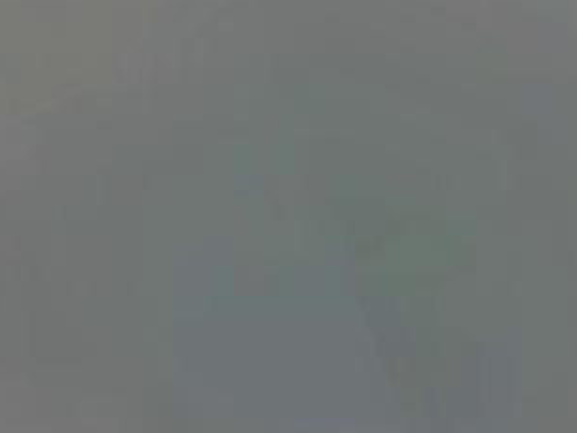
sensor-to-point at (217, 54) distance (mm) = 453
the point at (74, 249) depth from viewpoint (mm) = 558
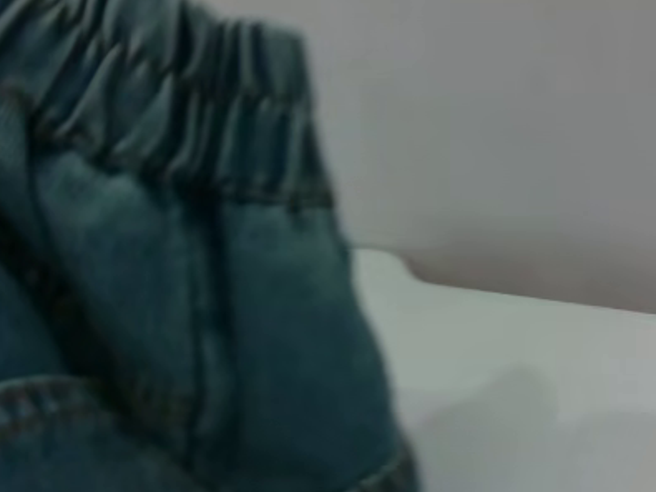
sensor-to-point at (530, 283) distance (mm) = 500
the point at (454, 376) depth from viewpoint (mm) = 441
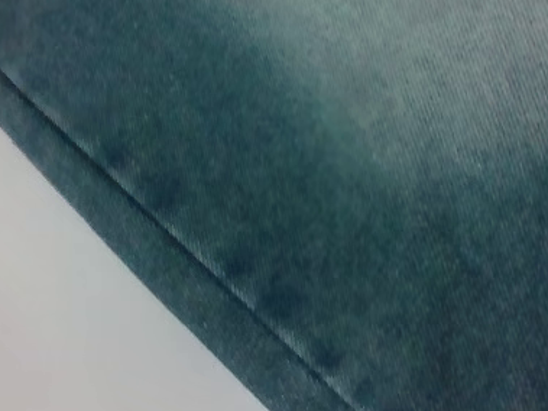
sensor-to-point at (431, 349) distance (mm) = 196
the point at (239, 13) depth from viewpoint (mm) = 224
